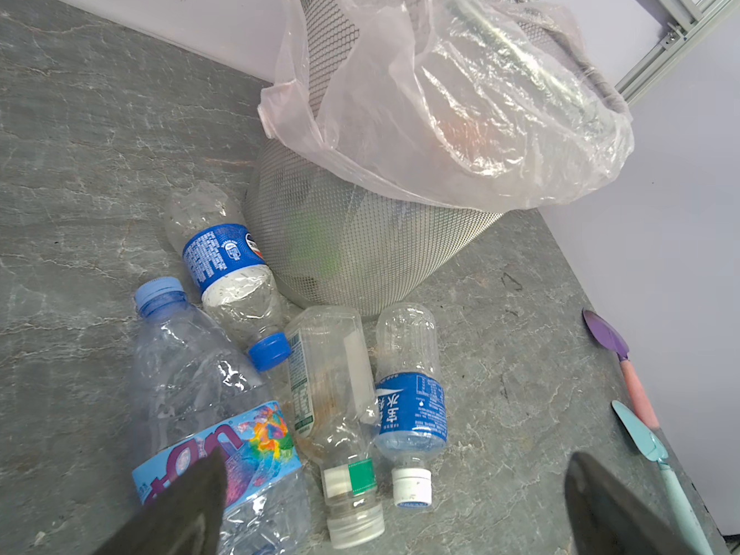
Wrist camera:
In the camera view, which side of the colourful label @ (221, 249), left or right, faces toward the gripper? right
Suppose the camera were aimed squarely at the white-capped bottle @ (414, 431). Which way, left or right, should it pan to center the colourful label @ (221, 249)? left
